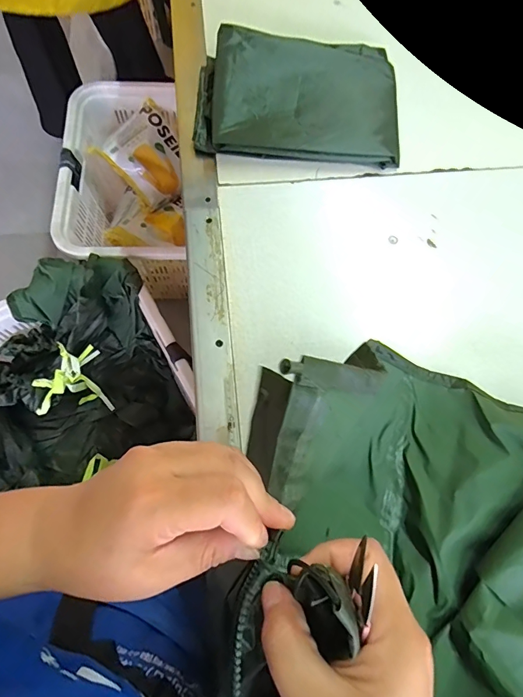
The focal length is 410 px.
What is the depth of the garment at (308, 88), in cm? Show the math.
Endpoints: (198, 88), (396, 103)
Real size ≈ 30.4 cm
Size in the image = √((396 - 198)² + (103 - 88)²) = 199 px
Depth = focal length · real size / size in the image = 410 · 30.4 / 199 = 62.6 cm
